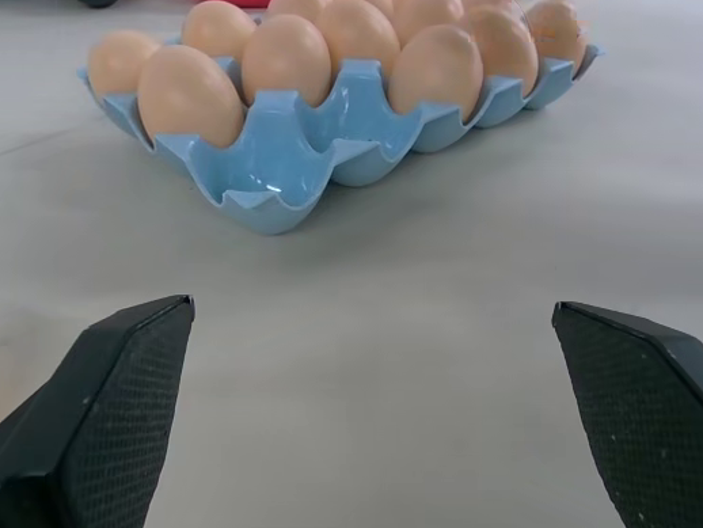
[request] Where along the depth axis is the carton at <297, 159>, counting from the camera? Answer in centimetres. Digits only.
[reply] 20.0
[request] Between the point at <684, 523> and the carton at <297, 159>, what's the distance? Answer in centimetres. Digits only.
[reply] 16.5
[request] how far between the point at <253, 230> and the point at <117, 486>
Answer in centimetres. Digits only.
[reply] 13.6
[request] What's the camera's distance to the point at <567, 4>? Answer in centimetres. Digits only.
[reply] 26.1
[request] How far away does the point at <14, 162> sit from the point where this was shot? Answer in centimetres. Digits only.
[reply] 23.9
